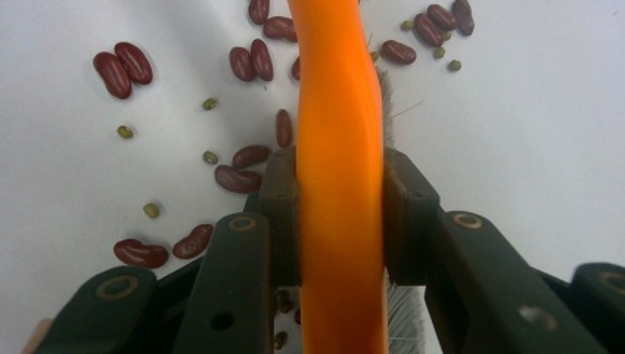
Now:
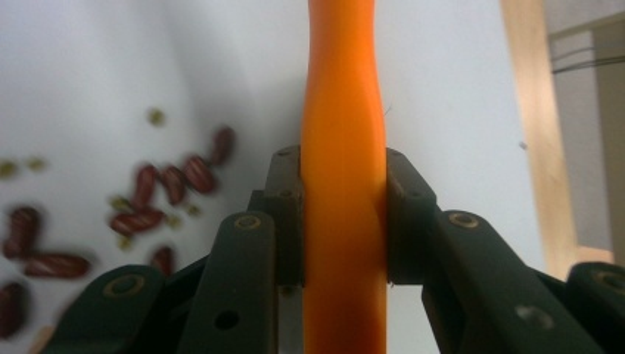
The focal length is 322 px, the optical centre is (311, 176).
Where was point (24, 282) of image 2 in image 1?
[263, 44]
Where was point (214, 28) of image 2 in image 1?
out of view
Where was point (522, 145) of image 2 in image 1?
out of view
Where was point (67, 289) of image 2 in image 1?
[289, 53]
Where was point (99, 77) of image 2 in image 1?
out of view
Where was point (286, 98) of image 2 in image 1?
out of view
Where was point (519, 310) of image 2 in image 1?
on the gripper
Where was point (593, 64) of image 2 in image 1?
out of view
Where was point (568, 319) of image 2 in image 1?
on the gripper
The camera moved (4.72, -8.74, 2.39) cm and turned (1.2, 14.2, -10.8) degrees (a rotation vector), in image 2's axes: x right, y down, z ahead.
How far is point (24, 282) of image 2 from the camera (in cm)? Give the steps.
In image 1: (263, 44)
Lens distortion: small
With the camera's turn undone = (263, 44) rotated by (-1.2, -14.2, 10.8) degrees = (205, 29)
Shift in y = 29 - 282 = -253 px
Pixels from centre = 29 - 176 = -147 px
Depth = (focal length * move down - pixels from centre * move ahead) / shift = (322 * (-8.74) - (-147) * 2.39) / (-253) = (-2814.28 - (-351.33)) / (-253) = -2462.95 / (-253) = 9.7 cm
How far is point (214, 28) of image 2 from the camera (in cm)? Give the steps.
In image 1: out of view, so can't triangulate
Depth ~ 12.2 cm
